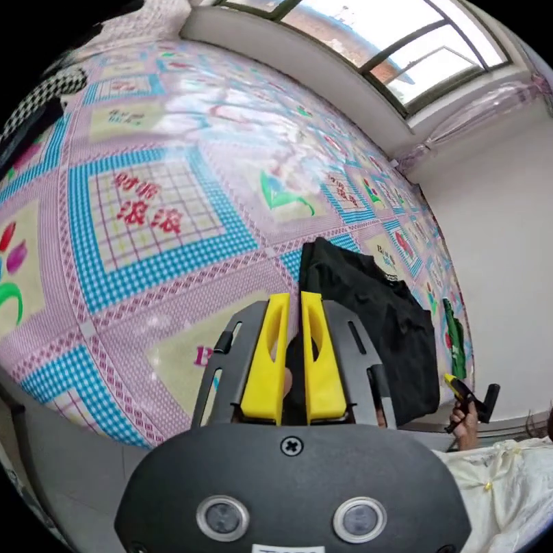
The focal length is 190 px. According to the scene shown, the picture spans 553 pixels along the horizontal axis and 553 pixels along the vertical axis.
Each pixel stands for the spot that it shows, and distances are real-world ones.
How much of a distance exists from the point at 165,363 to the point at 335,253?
0.35m

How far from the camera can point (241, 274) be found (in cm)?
28.0

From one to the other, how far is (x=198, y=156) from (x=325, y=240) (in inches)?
12.31

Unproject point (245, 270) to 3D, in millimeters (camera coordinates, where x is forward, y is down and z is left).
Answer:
(286, -9, 46)

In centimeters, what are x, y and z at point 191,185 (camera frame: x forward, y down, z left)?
(29.7, -15.7, 14.5)

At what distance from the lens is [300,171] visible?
48.9 cm

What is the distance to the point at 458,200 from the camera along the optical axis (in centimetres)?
126.9

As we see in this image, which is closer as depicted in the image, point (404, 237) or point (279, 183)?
point (279, 183)

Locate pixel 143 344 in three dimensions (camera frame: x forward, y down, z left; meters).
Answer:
(0.183, 0.072, 0.154)

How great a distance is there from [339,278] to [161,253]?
0.30m

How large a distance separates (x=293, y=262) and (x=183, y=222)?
0.19m

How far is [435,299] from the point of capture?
0.75 m

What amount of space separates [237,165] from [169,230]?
216mm

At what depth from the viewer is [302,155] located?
542 millimetres

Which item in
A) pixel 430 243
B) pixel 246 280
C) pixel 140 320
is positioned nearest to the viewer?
pixel 140 320

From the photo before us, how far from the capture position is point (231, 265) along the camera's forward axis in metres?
0.28

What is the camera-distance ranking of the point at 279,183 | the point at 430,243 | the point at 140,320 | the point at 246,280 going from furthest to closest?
the point at 430,243 > the point at 279,183 > the point at 246,280 > the point at 140,320

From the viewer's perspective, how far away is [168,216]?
0.26 meters

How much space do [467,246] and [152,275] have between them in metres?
2.03

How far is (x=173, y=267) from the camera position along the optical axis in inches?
9.25

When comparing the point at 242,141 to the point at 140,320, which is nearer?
the point at 140,320

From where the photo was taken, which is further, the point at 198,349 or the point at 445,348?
the point at 445,348

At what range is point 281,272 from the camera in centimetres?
31.9
